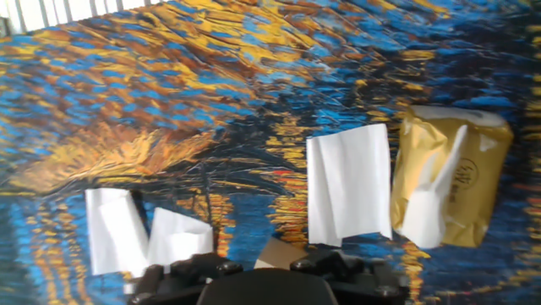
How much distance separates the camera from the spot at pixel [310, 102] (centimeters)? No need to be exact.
44 centimetres
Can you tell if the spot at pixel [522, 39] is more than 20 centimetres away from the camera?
Yes
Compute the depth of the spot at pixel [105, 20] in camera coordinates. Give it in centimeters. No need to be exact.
49 centimetres
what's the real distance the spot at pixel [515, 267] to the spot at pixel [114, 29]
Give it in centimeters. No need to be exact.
56 centimetres
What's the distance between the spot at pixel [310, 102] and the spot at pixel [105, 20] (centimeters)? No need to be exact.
28 centimetres
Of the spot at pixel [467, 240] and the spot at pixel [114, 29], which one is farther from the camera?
The spot at pixel [114, 29]
